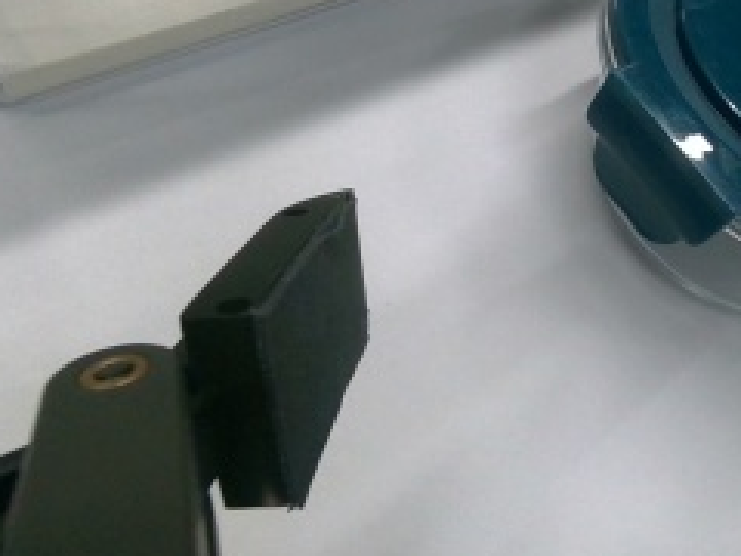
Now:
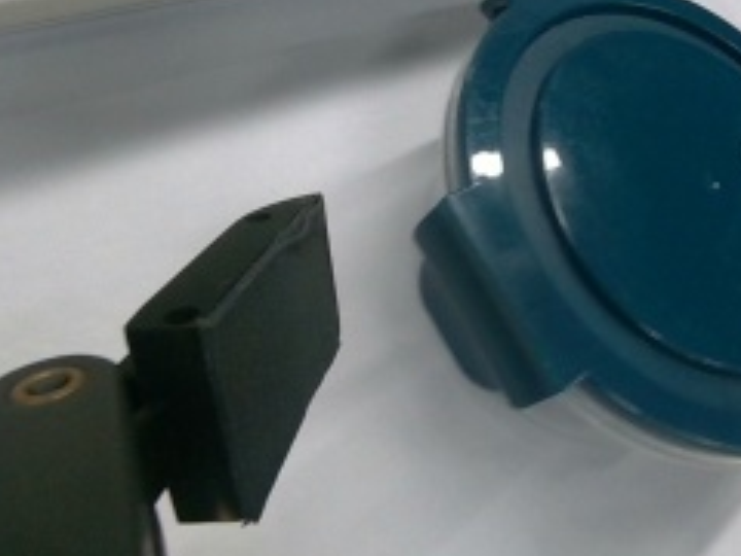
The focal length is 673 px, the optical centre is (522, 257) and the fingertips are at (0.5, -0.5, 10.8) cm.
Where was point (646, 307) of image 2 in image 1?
out of view
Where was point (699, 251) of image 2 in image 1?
out of view
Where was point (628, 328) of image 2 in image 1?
out of view
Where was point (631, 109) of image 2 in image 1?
out of view
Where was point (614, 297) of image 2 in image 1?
out of view
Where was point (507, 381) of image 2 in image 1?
[684, 223]
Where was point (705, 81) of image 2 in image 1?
out of view
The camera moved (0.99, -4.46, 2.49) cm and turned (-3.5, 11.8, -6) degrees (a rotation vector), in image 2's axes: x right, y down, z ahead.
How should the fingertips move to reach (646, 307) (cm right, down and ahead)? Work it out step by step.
Match in image 1: out of view, so can't triangulate
Depth by eye ≈ 15.8 cm
Right of the camera = (x − centre x) × depth / focal length = (646 − 522) × 15.8 / 673 = 2.9 cm
Down from the camera = (y − centre y) × depth / focal length = (307 − 257) × 15.8 / 673 = 1.2 cm
Offset = (right, down, depth) − fingertips = (2.9, 1.2, 15.8) − (0.5, -0.5, 10.8) = (2.4, 1.7, 5.0) cm
Between the fingers? no
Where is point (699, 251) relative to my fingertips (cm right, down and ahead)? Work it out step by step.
Match in image 1: out of view, so can't triangulate
Depth by eye ≈ 17.4 cm
Right of the camera = (x − centre x) × depth / focal length = (699 − 522) × 17.4 / 673 = 4.6 cm
Down from the camera = (y − centre y) × depth / focal length = (251 − 257) × 17.4 / 673 = -0.2 cm
Offset = (right, down, depth) − fingertips = (4.6, -0.2, 17.4) − (0.5, -0.5, 10.8) = (4.1, 0.3, 6.6) cm
Between the fingers? no
